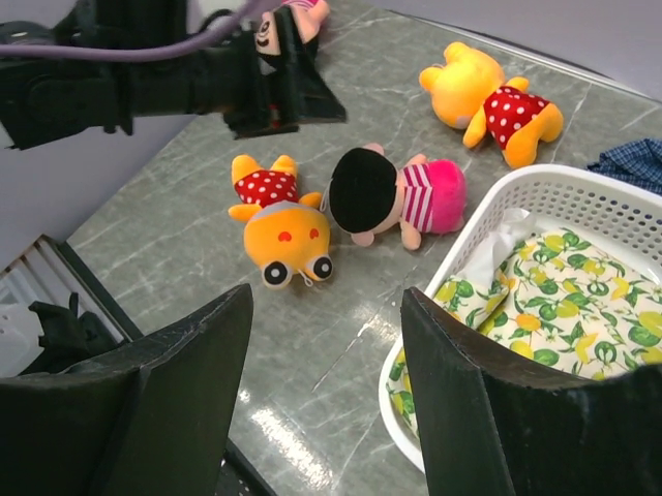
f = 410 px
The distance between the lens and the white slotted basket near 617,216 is 45 centimetres.
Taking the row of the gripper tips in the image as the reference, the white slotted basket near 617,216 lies above it.
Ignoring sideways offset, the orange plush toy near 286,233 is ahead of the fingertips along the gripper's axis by 25 centimetres.
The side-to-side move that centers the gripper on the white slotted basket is 31 centimetres to the right.
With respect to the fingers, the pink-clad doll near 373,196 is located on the right.
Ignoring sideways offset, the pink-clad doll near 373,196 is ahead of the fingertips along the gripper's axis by 29 centimetres.
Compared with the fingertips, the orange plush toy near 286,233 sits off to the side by 6 centimetres to the left.
